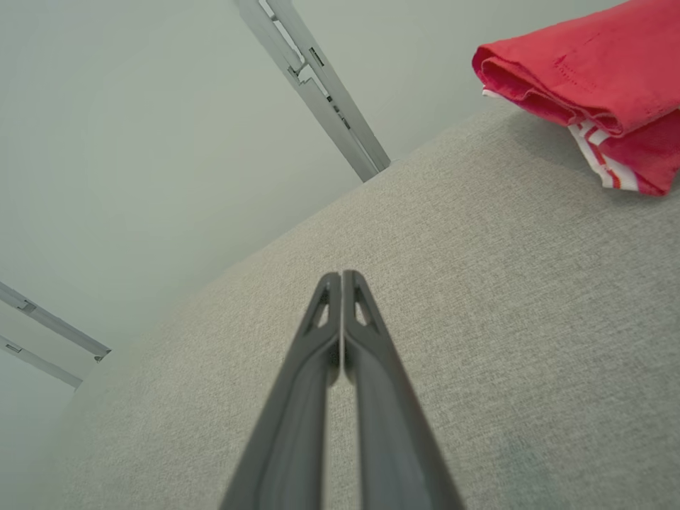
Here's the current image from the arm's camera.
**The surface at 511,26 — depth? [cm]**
58.4 centimeters

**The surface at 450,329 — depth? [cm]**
20.9 centimeters

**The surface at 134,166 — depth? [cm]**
72.9 centimeters

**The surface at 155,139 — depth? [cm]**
69.5 centimeters

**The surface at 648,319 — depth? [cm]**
15.5 centimeters

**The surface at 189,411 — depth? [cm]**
30.9 centimeters

